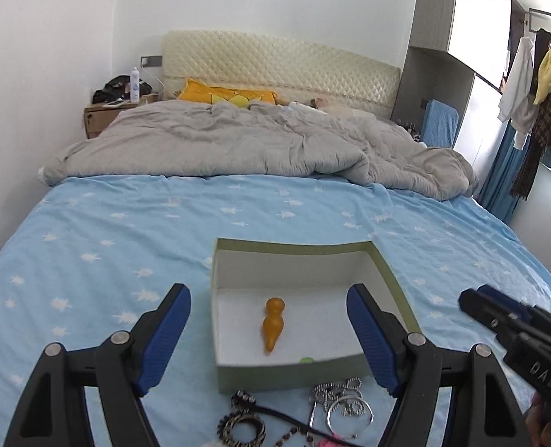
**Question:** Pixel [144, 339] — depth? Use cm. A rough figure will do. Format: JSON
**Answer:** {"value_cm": 7}

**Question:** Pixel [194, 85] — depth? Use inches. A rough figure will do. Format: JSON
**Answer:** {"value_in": 55}

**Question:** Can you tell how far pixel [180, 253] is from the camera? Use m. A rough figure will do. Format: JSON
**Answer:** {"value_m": 0.44}

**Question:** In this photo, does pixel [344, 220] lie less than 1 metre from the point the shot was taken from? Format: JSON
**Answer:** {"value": true}

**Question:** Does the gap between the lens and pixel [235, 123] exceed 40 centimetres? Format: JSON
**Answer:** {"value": true}

